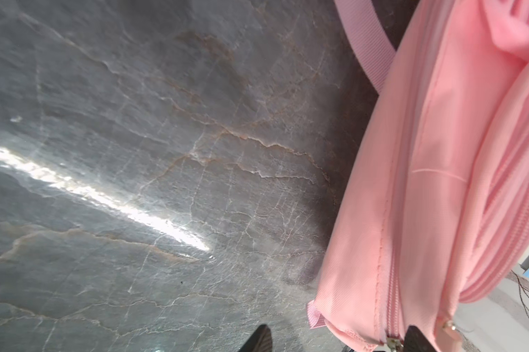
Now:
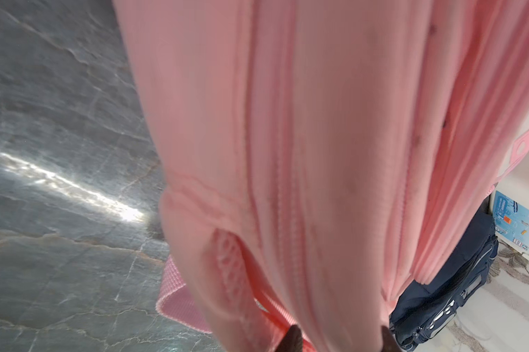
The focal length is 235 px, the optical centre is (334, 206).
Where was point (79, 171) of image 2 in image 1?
[104, 171]
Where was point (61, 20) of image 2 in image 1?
[99, 36]
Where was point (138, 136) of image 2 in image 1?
[159, 139]
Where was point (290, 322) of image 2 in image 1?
moved
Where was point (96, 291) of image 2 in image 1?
[112, 283]
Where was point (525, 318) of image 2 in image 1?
[506, 311]
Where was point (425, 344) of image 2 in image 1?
hidden
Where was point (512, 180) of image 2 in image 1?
hidden
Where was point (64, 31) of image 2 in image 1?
[101, 46]
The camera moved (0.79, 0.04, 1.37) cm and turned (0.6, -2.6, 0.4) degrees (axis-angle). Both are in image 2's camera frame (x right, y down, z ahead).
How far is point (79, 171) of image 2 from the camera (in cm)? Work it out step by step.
Same point in image 1: (104, 171)
Lens distortion: small
With the camera's turn undone = (104, 171) rotated by (-0.6, 2.6, -0.4) degrees = (124, 176)
Disparity in x = 124 - 79 = 45 px
Pixels from centre = 124 - 334 = -210 px
Depth = (focal length * move right - pixels from centre * move ahead) / disparity = (235 * 0.79 - (-210) * 1.37) / 45 = (185.65 - (-287.7)) / 45 = 473.35 / 45 = 10.5 cm
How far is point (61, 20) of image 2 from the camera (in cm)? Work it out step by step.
Same point in image 1: (99, 36)
Lens distortion: small, but non-square pixels can throw off triangulation
Depth ≈ 8.2 cm
